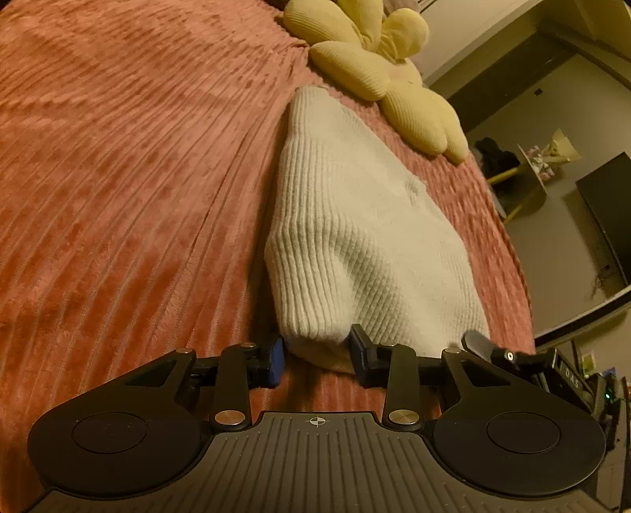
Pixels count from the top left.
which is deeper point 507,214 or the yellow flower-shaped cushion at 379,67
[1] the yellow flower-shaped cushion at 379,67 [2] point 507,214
[2] point 507,214
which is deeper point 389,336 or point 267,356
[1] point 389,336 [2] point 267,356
[1] point 389,336
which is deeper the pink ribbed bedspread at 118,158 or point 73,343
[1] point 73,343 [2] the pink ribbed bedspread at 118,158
[2] the pink ribbed bedspread at 118,158
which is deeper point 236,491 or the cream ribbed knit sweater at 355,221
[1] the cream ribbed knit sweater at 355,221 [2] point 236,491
[1] the cream ribbed knit sweater at 355,221
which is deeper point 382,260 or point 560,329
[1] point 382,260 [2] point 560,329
[2] point 560,329
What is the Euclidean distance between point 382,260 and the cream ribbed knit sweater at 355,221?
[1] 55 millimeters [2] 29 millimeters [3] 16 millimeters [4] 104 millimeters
[2] 29 millimeters
